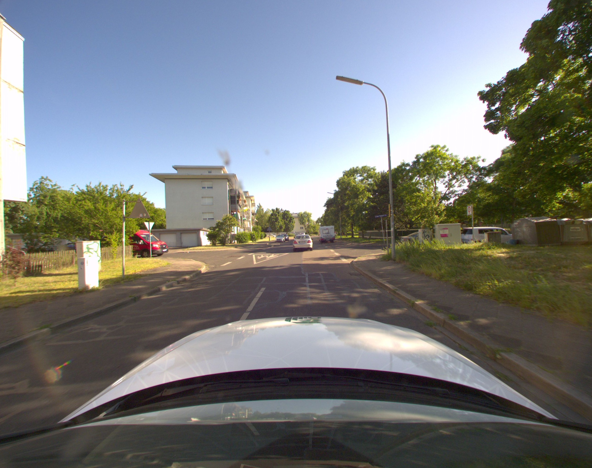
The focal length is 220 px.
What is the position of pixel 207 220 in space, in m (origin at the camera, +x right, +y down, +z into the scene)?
(-16.59, -2.18, 39.68)

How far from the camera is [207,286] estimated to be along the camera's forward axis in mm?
7382

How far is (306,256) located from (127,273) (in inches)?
378

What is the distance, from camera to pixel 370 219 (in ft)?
94.2

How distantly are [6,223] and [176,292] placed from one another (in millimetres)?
11075

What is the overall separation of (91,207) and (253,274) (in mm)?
12649

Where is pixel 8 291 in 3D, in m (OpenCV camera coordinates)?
(-8.78, 1.74, 6.66)

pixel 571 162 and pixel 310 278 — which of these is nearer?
pixel 310 278

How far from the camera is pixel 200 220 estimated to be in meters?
38.8

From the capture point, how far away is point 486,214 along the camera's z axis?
27.8 meters

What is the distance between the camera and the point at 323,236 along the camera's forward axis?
112 ft

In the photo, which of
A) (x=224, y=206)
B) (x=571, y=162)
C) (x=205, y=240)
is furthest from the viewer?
(x=224, y=206)

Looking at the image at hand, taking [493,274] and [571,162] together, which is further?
[571,162]

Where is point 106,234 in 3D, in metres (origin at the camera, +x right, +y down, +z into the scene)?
(-13.40, 0.14, 15.31)

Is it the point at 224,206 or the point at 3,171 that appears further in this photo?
the point at 224,206

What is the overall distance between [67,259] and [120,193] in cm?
645

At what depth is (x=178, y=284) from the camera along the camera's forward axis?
26.7ft

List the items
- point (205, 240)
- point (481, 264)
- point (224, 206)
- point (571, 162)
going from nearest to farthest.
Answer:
point (481, 264) < point (571, 162) < point (205, 240) < point (224, 206)

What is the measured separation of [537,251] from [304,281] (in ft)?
35.0

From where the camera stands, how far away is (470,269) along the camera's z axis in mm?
6508

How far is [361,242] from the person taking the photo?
27692 mm

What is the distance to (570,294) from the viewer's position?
13.4 ft

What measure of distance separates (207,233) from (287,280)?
1337 inches
